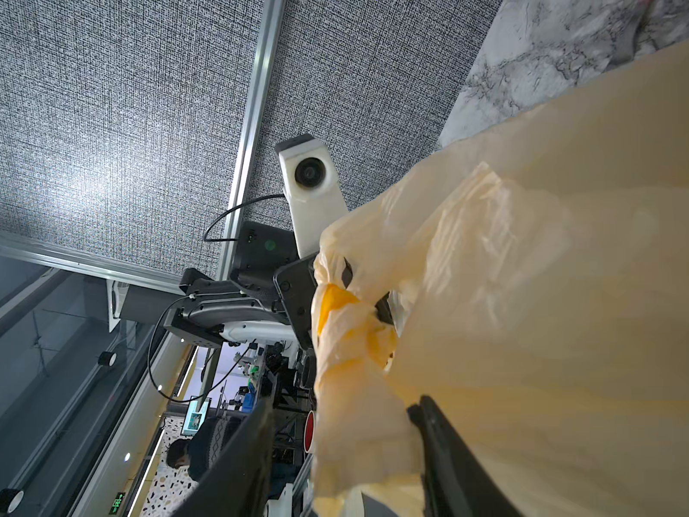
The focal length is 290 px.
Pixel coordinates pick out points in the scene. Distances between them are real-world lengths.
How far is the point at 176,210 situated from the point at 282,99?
362mm

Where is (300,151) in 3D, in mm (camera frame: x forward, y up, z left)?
(188, 66, 29)

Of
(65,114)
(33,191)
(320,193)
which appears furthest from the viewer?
(33,191)

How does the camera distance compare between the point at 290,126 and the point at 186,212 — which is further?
the point at 186,212

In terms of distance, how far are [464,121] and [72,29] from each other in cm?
74.9

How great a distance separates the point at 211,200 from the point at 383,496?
0.738m

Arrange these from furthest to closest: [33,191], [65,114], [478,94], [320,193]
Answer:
[33,191]
[65,114]
[478,94]
[320,193]

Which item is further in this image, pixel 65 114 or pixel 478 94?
pixel 65 114

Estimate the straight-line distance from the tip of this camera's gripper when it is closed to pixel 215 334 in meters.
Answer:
0.467

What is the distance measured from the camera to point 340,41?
1.905 ft

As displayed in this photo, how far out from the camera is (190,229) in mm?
735

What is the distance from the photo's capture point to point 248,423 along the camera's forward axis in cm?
8.2

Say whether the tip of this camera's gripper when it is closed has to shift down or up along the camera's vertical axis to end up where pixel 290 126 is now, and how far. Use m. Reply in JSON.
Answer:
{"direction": "up", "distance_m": 0.328}

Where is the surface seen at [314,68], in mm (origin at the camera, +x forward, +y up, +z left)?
(600, 373, 64)

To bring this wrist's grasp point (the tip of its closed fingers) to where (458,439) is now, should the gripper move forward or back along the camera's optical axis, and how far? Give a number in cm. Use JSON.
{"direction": "back", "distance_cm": 2.1}

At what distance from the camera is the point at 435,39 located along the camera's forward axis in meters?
0.594

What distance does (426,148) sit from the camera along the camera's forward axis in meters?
0.702

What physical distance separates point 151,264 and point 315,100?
1.901ft

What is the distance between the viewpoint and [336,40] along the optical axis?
1.903 ft

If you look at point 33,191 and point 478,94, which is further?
point 33,191

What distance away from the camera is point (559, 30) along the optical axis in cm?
37.5

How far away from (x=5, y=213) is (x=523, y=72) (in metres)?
1.100

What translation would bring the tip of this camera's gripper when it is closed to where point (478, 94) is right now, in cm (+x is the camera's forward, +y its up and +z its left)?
(42.7, 33.0, -24.5)

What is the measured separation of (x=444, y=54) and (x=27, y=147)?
912 millimetres

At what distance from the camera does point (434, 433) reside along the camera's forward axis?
3.10 inches

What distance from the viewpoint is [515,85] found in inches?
17.02

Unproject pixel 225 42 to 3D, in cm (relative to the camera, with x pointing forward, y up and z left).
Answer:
(55.7, 39.6, 23.5)
